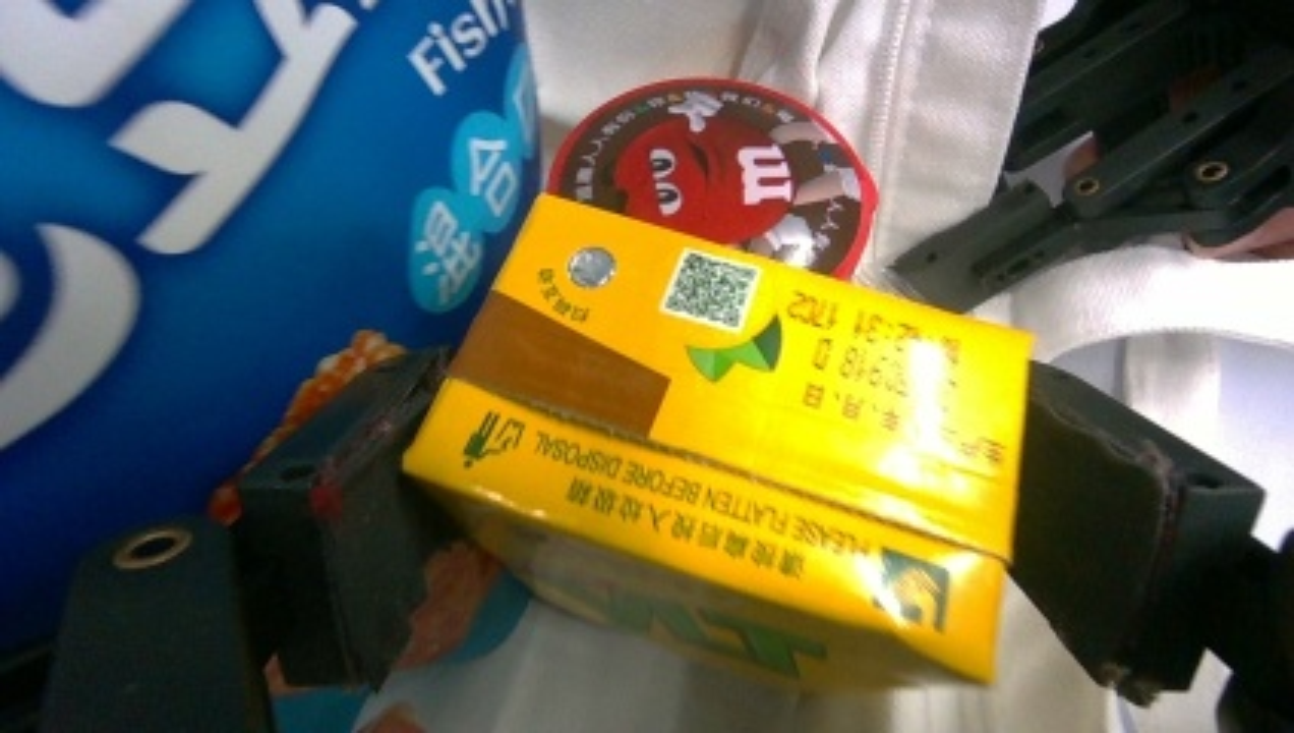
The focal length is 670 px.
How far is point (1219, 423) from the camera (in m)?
0.185
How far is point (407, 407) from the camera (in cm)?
6.8
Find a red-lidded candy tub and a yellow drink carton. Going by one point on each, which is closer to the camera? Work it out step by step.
Red-lidded candy tub: at (709, 163), depth ≈ 12.7 cm
Yellow drink carton: at (718, 459), depth ≈ 6.3 cm
Depths: 6.3 < 12.7
Closer to the camera: yellow drink carton
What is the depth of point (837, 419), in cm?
6.4
